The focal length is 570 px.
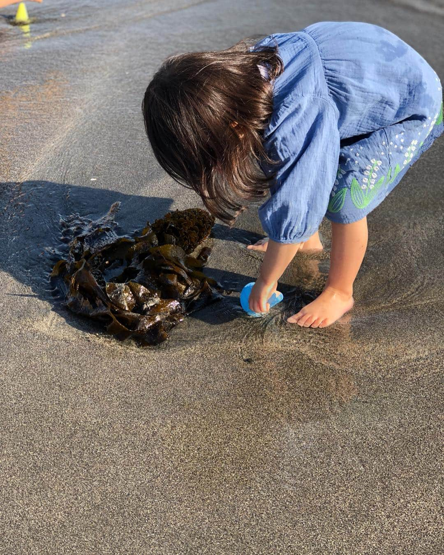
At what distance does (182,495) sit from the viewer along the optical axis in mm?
1750

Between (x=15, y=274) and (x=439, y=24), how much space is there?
5.17 metres

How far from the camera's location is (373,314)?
99.8 inches

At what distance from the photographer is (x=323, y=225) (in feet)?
10.4

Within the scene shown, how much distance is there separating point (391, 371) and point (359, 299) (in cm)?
50

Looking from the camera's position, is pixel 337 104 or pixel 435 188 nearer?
pixel 337 104

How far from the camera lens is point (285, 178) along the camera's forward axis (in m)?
2.04

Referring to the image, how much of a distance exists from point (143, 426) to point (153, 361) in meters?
0.32

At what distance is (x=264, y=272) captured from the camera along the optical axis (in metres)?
2.28

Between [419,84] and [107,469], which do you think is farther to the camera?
[419,84]

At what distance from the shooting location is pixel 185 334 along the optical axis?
7.88 ft

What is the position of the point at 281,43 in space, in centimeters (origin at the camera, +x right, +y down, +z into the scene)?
(22, -87, 212)

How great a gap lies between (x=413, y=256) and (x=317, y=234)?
496 millimetres

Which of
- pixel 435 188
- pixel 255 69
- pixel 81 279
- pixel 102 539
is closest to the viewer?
pixel 102 539

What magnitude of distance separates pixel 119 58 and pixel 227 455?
12.4ft

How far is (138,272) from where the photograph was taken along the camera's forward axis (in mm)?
2574

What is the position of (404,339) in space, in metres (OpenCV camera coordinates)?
(0.76, 0.26, 2.36)

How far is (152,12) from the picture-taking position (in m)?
5.73

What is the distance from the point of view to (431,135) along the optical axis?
8.20ft

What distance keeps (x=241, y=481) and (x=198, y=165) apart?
1068mm

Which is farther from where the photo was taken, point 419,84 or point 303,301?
point 303,301

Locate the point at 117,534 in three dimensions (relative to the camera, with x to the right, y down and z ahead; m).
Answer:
(-0.30, 0.75, 1.65)

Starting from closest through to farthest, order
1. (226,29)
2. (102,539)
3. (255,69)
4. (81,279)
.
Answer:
1. (102,539)
2. (255,69)
3. (81,279)
4. (226,29)
